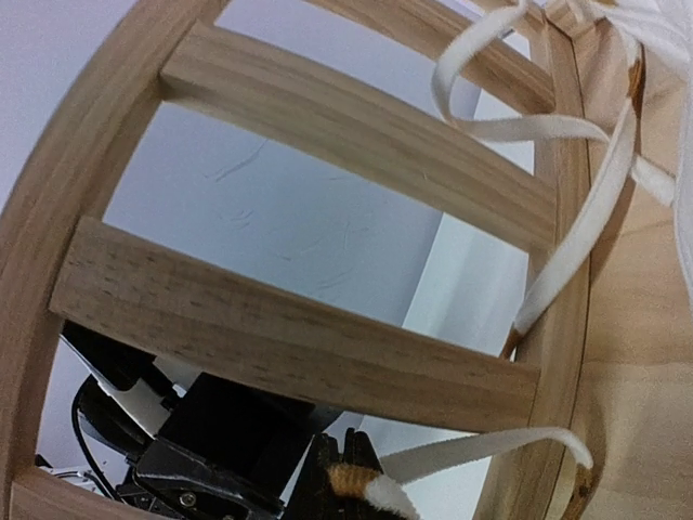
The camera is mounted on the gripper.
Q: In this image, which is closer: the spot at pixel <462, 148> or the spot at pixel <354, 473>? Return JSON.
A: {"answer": "spot at pixel <354, 473>"}
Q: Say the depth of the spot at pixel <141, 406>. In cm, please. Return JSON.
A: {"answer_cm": 16.0}
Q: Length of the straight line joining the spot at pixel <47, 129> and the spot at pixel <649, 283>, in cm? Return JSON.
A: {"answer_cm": 19.9}
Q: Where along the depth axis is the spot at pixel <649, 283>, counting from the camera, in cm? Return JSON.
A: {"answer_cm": 10.2}
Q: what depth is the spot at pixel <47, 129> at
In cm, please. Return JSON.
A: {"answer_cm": 7.6}
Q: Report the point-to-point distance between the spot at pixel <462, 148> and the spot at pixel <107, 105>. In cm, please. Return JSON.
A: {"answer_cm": 11.2}
